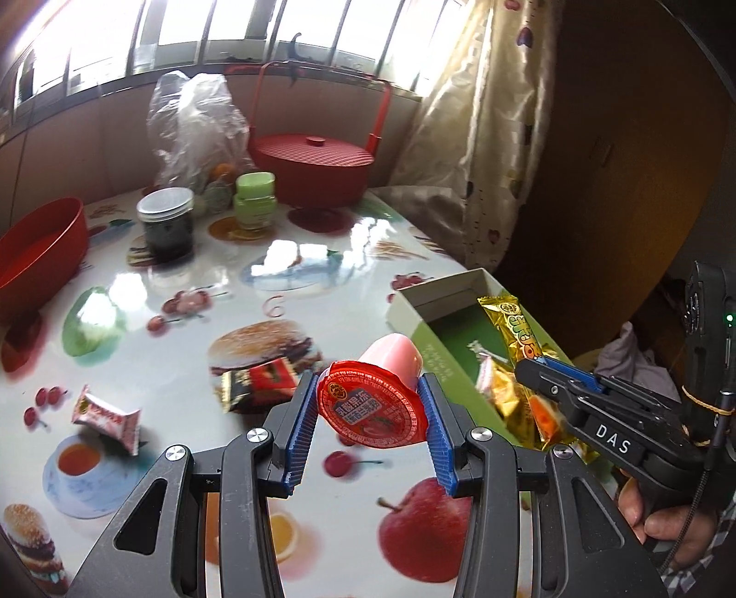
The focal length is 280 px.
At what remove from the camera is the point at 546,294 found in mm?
850

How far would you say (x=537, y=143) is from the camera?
0.519m

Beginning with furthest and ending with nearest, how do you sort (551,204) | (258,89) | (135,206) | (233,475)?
1. (551,204)
2. (258,89)
3. (135,206)
4. (233,475)

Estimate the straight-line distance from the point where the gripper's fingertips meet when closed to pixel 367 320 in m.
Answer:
0.146

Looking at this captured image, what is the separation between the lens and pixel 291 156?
36.4cm

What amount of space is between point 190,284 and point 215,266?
3.7 cm

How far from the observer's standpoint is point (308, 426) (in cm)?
9.4

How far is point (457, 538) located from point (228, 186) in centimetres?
47.3

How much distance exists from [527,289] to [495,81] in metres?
0.699

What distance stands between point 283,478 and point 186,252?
0.993 ft

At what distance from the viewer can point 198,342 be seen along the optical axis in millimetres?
207

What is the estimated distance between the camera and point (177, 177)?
28.2cm

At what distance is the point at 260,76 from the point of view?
365 millimetres

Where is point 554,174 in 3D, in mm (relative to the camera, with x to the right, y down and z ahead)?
(604, -431, 679)

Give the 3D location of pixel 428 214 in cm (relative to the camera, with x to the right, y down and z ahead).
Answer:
(15.3, -23.2, 65.3)

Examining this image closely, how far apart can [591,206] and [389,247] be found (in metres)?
0.763

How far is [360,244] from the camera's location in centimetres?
36.6

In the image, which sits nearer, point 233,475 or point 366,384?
point 233,475

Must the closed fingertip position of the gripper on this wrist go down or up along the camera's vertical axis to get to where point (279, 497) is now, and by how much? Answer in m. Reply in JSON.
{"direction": "down", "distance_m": 0.019}

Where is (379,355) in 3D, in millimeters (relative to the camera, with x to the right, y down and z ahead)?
(6, 19, 116)

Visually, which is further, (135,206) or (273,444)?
(135,206)

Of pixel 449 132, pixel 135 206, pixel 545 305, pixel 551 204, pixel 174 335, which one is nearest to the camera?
pixel 174 335

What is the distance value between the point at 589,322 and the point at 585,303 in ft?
0.230

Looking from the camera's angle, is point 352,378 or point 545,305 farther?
point 545,305

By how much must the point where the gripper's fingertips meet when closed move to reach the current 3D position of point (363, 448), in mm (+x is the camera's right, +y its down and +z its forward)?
(-1, 65, 55)

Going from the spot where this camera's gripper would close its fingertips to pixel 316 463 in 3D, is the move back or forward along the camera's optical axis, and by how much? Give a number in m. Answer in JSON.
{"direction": "forward", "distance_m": 0.040}

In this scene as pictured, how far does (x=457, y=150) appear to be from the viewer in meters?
0.655
